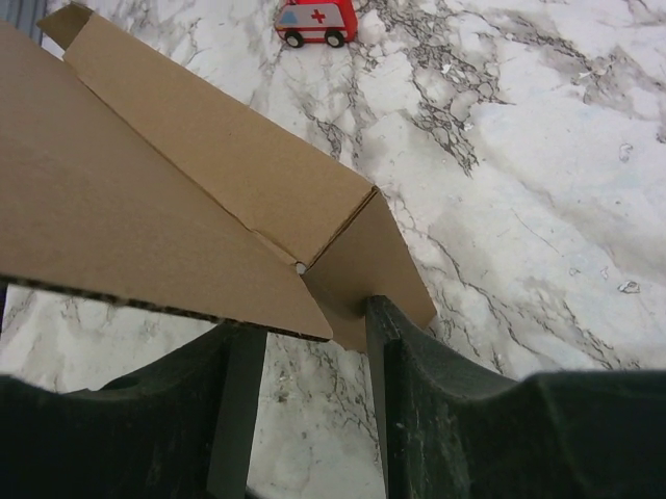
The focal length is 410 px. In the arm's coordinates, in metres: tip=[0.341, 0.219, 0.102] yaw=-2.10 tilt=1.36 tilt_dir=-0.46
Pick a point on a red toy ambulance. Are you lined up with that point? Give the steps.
Red toy ambulance: pixel (319, 21)
Spot straight below the gripper: (316, 301)
Offset right in the picture: about -0.019 m
Offset up in the picture: about 0.254 m
Picture right, in the arm's axes = (cos(yaw), sin(yaw)) = (cos(-2.10), sin(-2.10)) = (-0.505, -0.863)
Picture up, in the arm's axes = (-sin(yaw), cos(yaw)) = (0.863, -0.505)
Move = offset right * picture right + offset up * picture up = -0.019 * (-0.505, -0.863) + 0.254 * (0.863, -0.505) = (0.229, -0.112) m
Goal = tip + move = (0.341, 0.219) + (0.229, -0.112) = (0.570, 0.107) m
Distance to move = sqrt(0.229^2 + (-0.112)^2) = 0.255 m
Lined up (within 0.02 m)? 0.255 >= 0.02, so no
